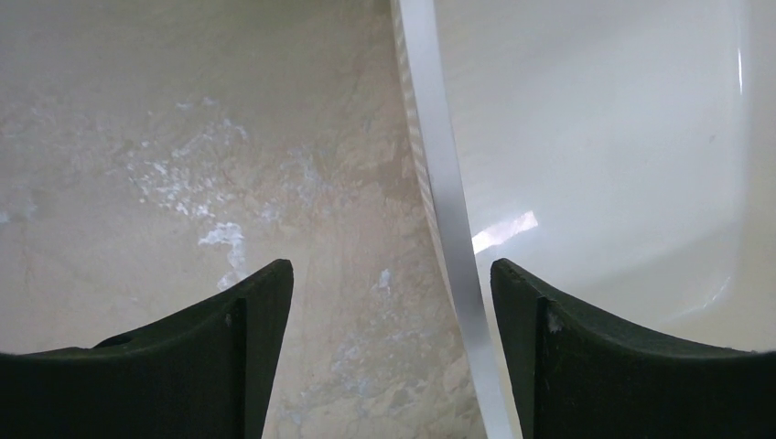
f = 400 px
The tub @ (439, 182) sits 3.9 centimetres from the gripper's fingertips.
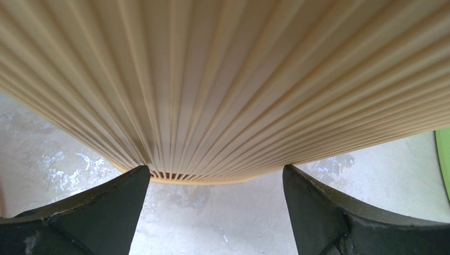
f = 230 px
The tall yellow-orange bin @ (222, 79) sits 9.7 centimetres from the gripper's fingertips.
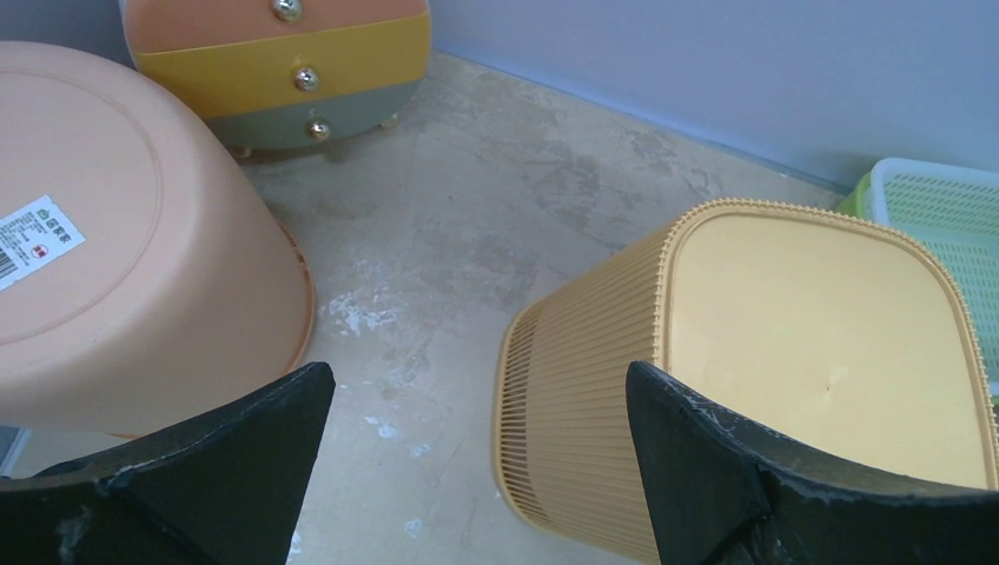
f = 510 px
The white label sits 25.3 centimetres from the gripper's fingertips.
